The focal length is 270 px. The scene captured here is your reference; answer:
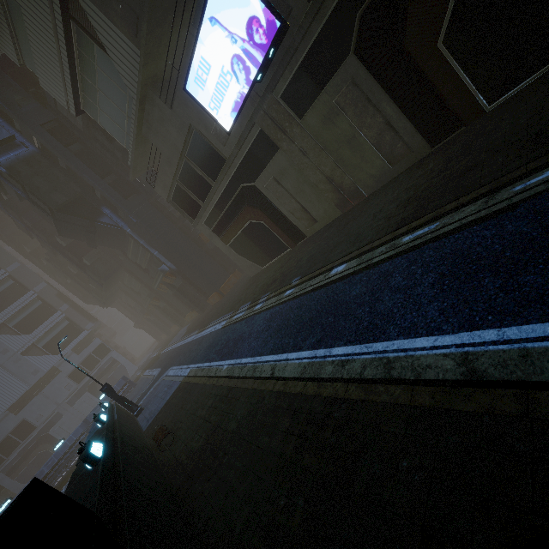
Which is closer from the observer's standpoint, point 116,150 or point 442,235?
point 442,235

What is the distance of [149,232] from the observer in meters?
27.3

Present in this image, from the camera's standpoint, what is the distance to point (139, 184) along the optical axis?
2734 centimetres

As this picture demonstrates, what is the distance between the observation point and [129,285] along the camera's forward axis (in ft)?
141

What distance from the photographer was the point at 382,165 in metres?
11.3

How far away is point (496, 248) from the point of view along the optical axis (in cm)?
438

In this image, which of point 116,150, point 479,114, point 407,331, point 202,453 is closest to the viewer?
point 407,331

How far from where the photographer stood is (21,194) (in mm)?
26625

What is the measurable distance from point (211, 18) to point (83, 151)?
883 inches

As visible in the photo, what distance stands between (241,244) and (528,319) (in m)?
18.4

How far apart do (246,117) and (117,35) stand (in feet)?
25.1

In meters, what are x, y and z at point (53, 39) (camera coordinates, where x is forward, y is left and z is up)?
(15.68, 12.62, 13.40)

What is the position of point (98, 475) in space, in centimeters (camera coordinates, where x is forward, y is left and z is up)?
(528, 339, -387)

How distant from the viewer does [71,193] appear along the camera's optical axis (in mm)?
26750

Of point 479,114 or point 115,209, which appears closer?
point 479,114

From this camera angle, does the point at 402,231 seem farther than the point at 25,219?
No

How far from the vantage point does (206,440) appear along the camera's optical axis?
299 inches

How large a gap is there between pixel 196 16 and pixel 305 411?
47.6 feet

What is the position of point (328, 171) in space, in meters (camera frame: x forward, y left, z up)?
(12.58, -2.50, 4.74)

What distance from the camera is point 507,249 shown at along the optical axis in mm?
4195

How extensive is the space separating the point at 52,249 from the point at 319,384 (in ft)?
151

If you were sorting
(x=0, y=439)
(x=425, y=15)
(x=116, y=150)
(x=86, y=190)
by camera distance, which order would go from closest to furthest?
(x=425, y=15) < (x=116, y=150) < (x=86, y=190) < (x=0, y=439)

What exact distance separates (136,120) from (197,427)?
16.6 m
